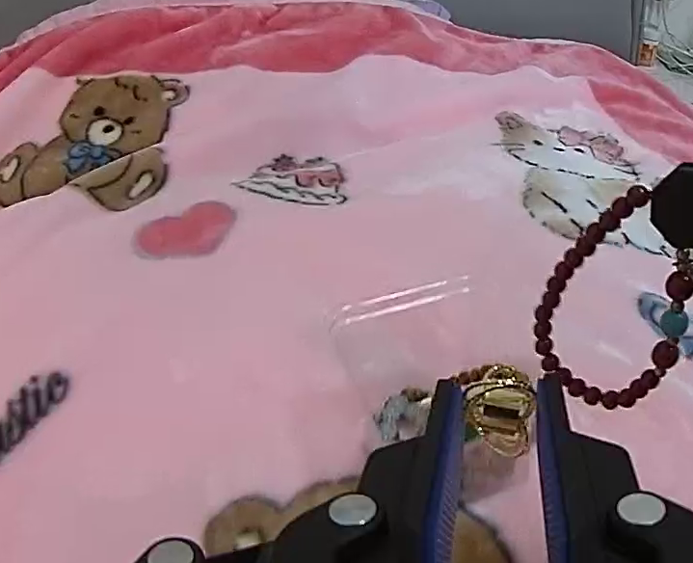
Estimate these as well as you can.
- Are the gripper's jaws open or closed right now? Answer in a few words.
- They are open.
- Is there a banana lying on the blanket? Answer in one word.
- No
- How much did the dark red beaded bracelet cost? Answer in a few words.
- Can't tell from the photo.
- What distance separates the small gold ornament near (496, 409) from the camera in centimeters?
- roughly 13.0 cm
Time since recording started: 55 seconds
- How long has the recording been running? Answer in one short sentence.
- The recording has been running for 55 seconds.
